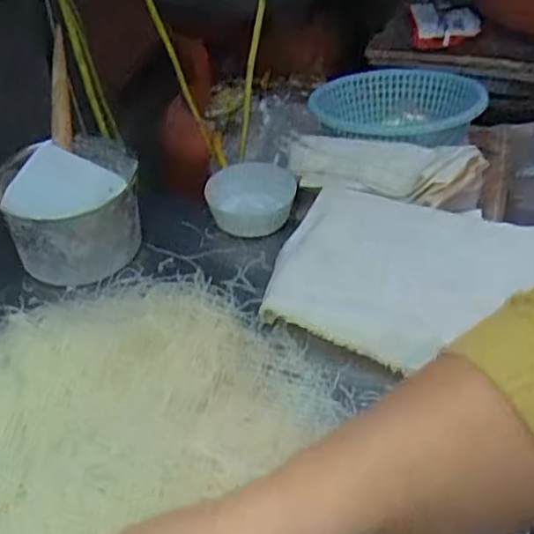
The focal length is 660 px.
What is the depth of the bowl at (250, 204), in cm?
87.5
